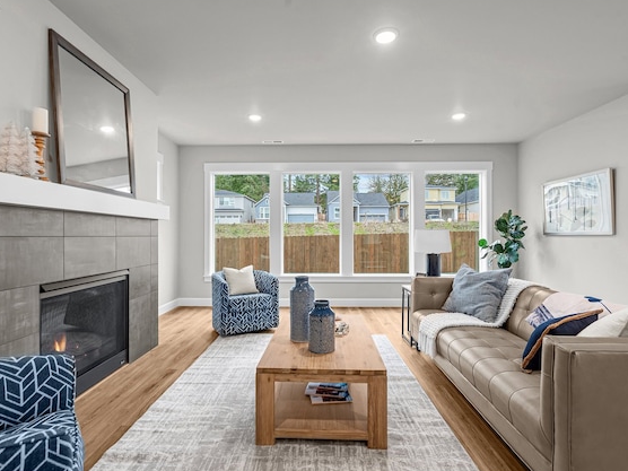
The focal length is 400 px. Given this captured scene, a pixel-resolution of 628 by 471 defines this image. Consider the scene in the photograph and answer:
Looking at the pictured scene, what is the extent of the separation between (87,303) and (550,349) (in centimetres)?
294

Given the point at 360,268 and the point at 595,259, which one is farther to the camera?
the point at 360,268

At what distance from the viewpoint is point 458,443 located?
212 cm

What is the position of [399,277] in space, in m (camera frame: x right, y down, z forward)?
(1.31, 0.64, 6.15)

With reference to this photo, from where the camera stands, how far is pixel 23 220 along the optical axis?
2199 mm

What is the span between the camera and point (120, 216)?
324cm

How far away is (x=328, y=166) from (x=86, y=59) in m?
3.78

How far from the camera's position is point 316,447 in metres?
2.07

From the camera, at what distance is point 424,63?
3.26 m

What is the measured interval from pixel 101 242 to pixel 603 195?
4872 millimetres

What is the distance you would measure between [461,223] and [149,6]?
5185mm

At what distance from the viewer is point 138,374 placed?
10.4 feet

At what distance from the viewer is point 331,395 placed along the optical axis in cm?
244

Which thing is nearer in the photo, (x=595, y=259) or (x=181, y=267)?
(x=595, y=259)

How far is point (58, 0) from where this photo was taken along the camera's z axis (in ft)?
7.94

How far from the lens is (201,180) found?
6107 millimetres

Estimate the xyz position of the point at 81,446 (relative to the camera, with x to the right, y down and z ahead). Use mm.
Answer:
(-815, 742, 1388)

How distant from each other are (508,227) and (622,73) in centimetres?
244

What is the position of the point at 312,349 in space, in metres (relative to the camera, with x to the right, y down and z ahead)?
(-0.01, 0.67, 2.32)

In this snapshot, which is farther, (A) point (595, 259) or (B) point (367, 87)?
(A) point (595, 259)

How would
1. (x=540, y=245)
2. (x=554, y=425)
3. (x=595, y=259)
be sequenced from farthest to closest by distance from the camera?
(x=540, y=245), (x=595, y=259), (x=554, y=425)

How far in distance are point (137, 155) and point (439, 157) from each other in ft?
14.3

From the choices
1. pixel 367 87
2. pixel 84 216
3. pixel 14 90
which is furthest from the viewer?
pixel 367 87
